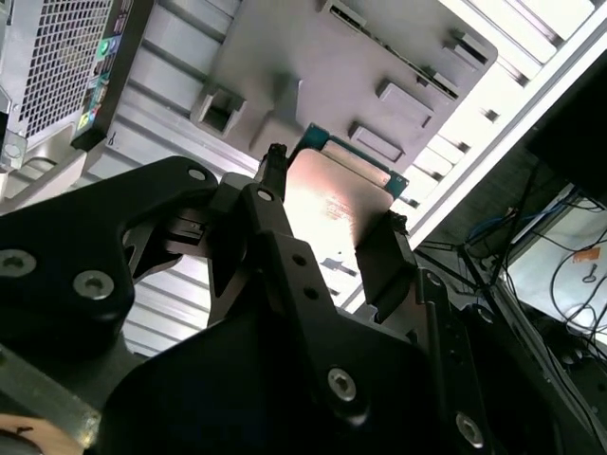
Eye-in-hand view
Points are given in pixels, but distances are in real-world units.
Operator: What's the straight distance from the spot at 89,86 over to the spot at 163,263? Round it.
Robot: 28cm
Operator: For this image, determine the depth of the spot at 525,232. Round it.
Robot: 119cm
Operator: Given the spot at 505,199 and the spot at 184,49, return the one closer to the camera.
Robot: The spot at 184,49
